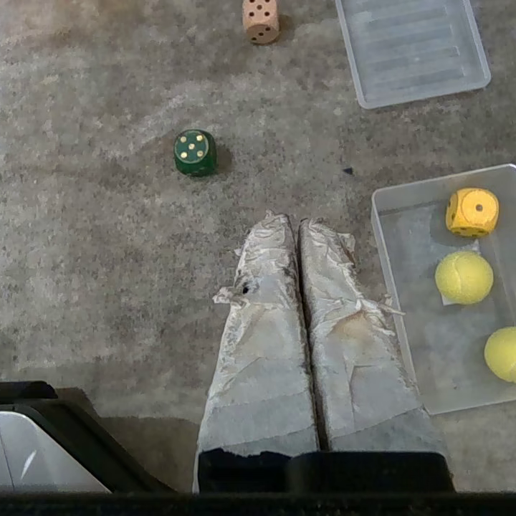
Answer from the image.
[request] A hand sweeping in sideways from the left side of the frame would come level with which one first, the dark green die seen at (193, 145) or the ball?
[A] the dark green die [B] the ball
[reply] [A]
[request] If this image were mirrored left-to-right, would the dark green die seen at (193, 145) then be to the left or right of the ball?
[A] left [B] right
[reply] [B]
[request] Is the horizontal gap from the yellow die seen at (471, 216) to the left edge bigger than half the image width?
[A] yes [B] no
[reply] [A]
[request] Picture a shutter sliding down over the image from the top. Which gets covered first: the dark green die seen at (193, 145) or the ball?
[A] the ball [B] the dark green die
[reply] [B]
